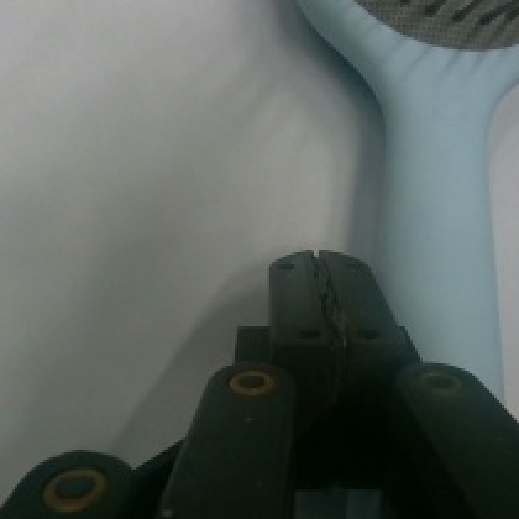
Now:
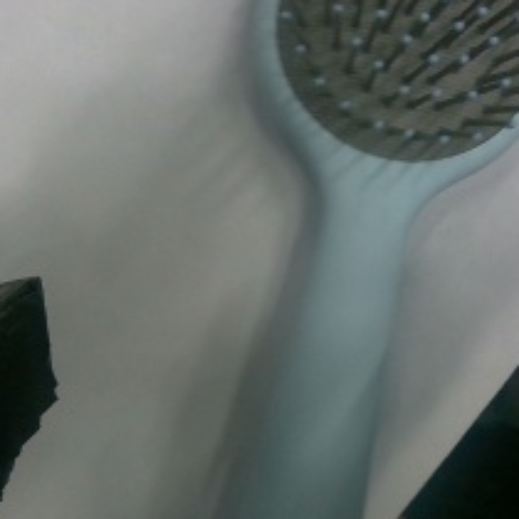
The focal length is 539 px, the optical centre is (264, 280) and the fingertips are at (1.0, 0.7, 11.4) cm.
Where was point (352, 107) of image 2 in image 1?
out of view
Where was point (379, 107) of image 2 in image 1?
out of view
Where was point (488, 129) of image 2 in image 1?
out of view
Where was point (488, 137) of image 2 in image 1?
out of view
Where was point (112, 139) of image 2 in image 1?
[127, 86]
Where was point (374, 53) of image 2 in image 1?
out of view
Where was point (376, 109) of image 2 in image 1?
out of view
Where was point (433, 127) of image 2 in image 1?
[506, 2]
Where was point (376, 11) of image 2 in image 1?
out of view
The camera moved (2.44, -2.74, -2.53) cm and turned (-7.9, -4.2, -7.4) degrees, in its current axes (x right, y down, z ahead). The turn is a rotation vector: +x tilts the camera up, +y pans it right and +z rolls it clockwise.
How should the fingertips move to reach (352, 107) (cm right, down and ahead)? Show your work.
Match in image 1: out of view, so can't triangulate
Depth ≈ 12.2 cm
Right of the camera = (x - centre x) · depth / focal length = (352 - 264) · 12.2 / 539 = 2.0 cm
Down from the camera = (y - centre y) · depth / focal length = (107 - 280) · 12.2 / 539 = -3.9 cm
Offset = (right, down, depth) - fingertips = (2.0, -3.9, 12.2) - (1.0, 0.7, 11.4) = (1.0, -4.6, 0.8) cm
Between the fingers? no
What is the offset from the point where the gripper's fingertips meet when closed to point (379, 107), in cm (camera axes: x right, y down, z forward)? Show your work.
Match in image 1: out of view, so can't triangulate
Depth ≈ 12.2 cm
Right of the camera = (x - centre x) · depth / focal length = (379 - 264) · 12.2 / 539 = 2.6 cm
Down from the camera = (y - centre y) · depth / focal length = (107 - 280) · 12.2 / 539 = -3.9 cm
Offset = (right, down, depth) - fingertips = (2.6, -3.9, 12.2) - (1.0, 0.7, 11.4) = (1.6, -4.6, 0.8) cm
Between the fingers? no
